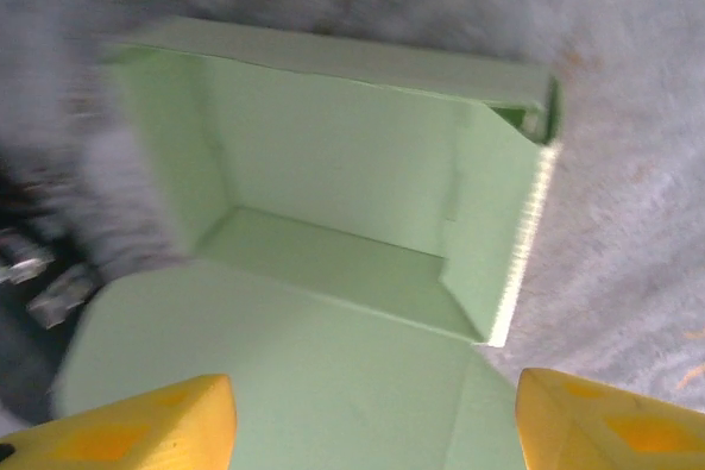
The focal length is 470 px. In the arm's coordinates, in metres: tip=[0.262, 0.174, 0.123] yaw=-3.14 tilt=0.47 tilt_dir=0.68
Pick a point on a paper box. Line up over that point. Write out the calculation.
Paper box: pixel (354, 186)
Going straight down, the gripper lands at: (479, 134)
Gap right in the picture ~ -0.053 m
Gap up in the picture ~ -0.043 m
Picture right, in the arm's axes = (cos(yaw), sin(yaw)) = (cos(-3.14), sin(-3.14)) = (-1.000, -0.002)
Picture up, in the arm's axes = (-sin(yaw), cos(yaw)) = (0.002, -1.000)
Move = gap right * picture right + gap up * picture up = -0.053 * (-1.000, -0.002) + (-0.043) * (0.002, -1.000) = (0.053, 0.043) m
Target = tip + move = (0.262, 0.174) + (0.053, 0.043) = (0.315, 0.217) m
Length of the move = sqrt(0.053**2 + 0.043**2) = 0.068 m
Lined up already (within 0.02 m)? 0.068 >= 0.02, so no
